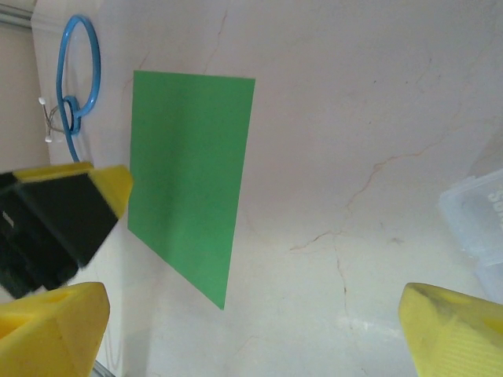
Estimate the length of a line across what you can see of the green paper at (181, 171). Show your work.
True span ≈ 19.6 cm
Edge pixels: (169, 263), (195, 74)
Span in the image = √((195 - 169)² + (263 - 74)²) = 191 px
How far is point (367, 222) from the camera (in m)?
0.172
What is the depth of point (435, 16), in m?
0.140
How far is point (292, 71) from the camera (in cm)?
19.8
